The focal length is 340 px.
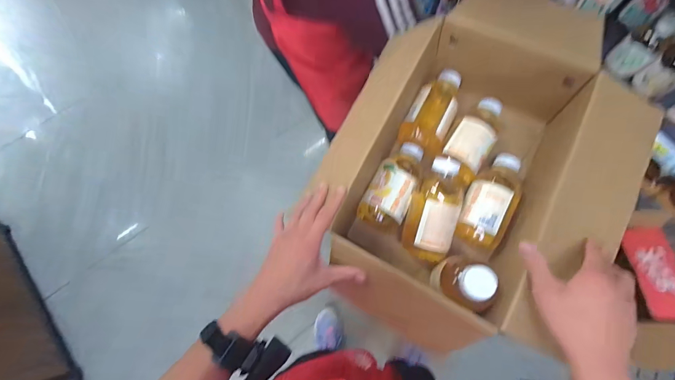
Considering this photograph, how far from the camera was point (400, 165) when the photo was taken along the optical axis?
564mm

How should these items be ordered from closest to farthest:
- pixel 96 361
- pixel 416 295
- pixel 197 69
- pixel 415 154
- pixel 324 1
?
pixel 416 295 → pixel 415 154 → pixel 324 1 → pixel 96 361 → pixel 197 69

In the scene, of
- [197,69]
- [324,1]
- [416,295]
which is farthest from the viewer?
[197,69]

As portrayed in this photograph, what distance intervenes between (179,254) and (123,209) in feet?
1.115

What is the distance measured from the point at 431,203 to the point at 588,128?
0.734 feet

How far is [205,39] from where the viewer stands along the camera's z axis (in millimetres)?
1850

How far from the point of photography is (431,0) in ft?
3.781

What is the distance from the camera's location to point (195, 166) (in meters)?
1.762

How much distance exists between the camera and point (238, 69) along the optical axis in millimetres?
1781

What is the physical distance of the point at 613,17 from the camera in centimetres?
82.2

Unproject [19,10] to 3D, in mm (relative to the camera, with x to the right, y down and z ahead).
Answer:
(-1722, -973, 1849)

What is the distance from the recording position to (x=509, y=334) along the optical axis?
39.3 cm

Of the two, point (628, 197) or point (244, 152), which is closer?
point (628, 197)

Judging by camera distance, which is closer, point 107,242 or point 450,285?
point 450,285

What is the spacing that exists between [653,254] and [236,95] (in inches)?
67.29

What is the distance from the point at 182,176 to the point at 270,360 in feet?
5.027

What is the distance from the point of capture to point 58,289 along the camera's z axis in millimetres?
1546

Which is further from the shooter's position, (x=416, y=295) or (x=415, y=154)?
(x=415, y=154)

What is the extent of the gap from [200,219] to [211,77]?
0.751 m

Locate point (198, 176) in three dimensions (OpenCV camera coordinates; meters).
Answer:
(-0.722, -0.072, 1.780)

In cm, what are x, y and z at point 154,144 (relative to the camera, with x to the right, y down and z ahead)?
(-92.1, -23.1, 172.1)

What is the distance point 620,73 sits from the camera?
78.8cm

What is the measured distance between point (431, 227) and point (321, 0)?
46.1 cm
